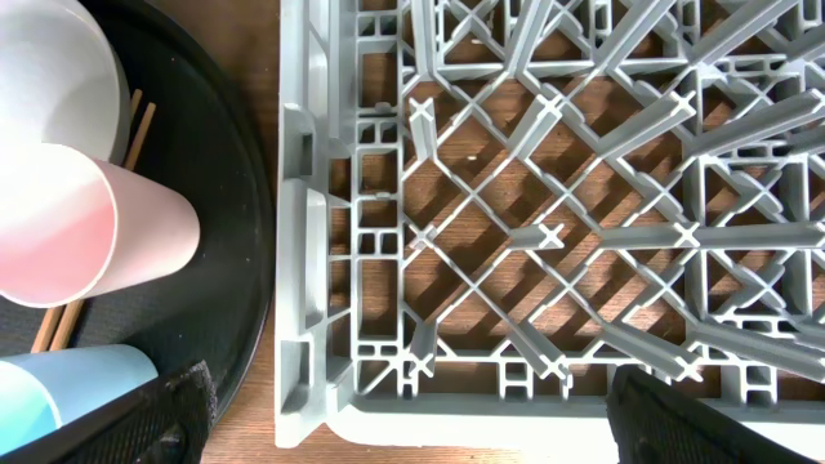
In the end effector frame, the vertical misalignment between the approach axis and the light-blue cup at pixel (58, 384) is 8.3 centimetres down.
Right now, the pink cup at pixel (101, 230) is 25.4 centimetres from the gripper tips.
The TCP must translate sideways to align with the light-blue cup at pixel (58, 384), by 17.4 centimetres to the left.
Along the tool axis, the light-blue cup at pixel (58, 384) sits beyond the tool tip by 8.2 centimetres.
